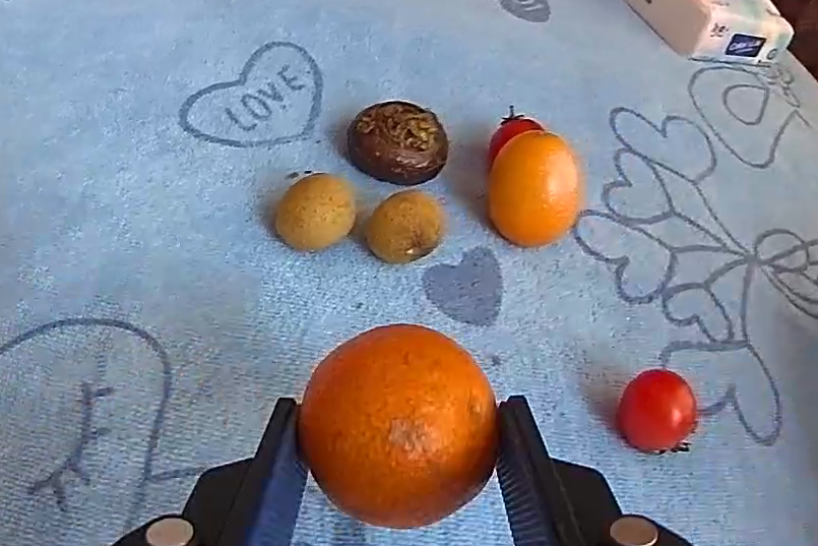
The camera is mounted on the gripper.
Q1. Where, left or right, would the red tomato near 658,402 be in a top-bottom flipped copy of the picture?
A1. right

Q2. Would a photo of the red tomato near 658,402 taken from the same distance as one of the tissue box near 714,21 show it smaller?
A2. yes

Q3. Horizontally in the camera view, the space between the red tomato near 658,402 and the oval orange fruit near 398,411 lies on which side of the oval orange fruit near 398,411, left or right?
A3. right

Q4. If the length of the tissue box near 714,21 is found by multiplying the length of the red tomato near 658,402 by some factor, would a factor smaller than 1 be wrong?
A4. yes

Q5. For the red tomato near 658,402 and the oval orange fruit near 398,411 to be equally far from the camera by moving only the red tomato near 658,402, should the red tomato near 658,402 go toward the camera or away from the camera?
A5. toward the camera

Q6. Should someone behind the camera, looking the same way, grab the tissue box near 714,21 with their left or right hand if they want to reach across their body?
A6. left

